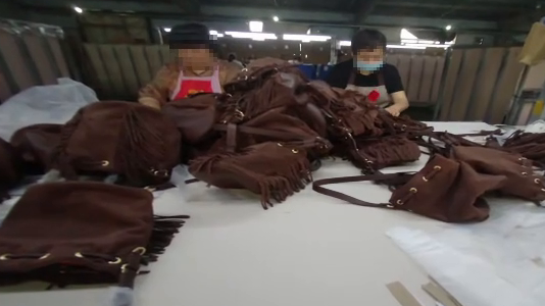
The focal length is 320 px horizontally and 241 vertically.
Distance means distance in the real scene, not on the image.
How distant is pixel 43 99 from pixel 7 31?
144.9cm

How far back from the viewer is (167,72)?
1.834 meters

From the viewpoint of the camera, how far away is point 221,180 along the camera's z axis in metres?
0.700

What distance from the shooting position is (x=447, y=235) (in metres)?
0.508

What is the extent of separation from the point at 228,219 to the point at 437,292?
0.426m

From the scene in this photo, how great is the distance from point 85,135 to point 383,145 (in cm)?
74.5

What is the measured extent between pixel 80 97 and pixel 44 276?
1228 mm

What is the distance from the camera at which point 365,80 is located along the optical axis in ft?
5.974

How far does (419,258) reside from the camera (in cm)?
45.7

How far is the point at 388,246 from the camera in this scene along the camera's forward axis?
1.650ft

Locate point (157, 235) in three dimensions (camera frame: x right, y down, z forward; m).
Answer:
(-0.200, 0.201, 0.624)

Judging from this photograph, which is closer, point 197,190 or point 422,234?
point 422,234

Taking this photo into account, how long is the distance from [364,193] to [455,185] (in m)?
0.205

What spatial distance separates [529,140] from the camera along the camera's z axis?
953 millimetres

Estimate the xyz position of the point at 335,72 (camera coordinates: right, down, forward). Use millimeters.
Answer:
(362, -597, 1840)

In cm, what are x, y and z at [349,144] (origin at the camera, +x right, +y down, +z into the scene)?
(23.3, -3.6, 95.0)

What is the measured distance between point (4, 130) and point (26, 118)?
0.424 ft

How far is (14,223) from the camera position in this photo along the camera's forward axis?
0.568 meters

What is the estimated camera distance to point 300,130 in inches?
33.66
